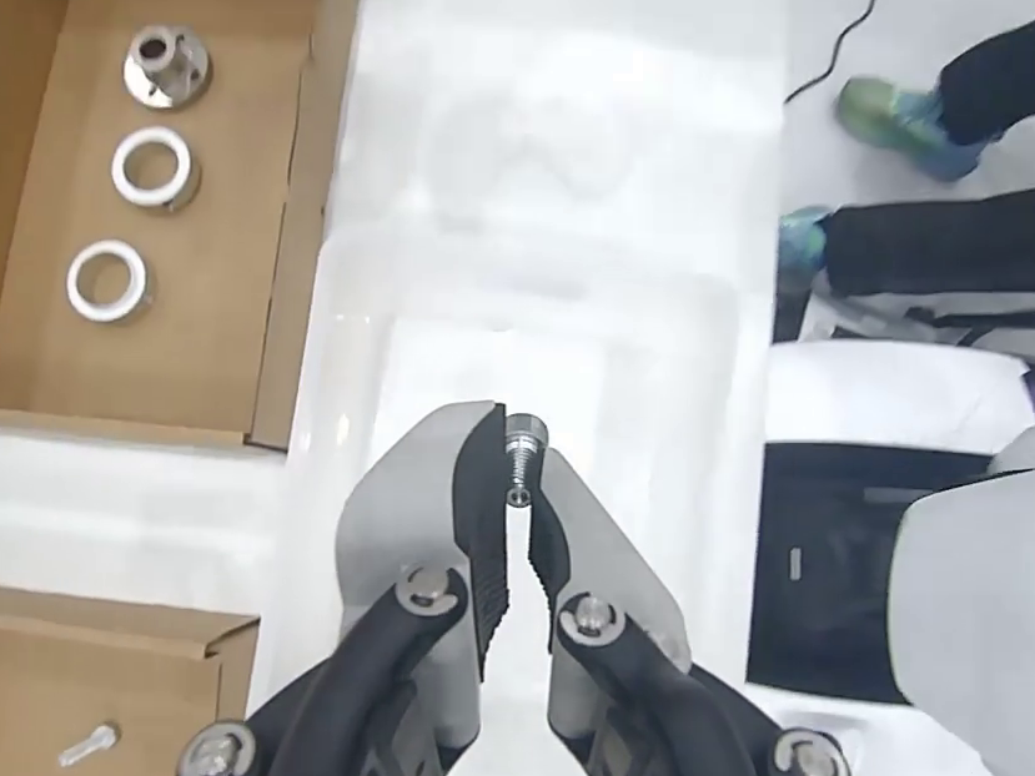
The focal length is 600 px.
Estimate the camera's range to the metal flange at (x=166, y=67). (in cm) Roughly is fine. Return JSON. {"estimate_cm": 36}
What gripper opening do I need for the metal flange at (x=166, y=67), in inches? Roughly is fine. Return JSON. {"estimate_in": 2}
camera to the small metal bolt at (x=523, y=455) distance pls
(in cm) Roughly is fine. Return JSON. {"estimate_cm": 13}
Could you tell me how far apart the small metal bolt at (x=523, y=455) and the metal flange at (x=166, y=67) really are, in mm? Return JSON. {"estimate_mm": 394}
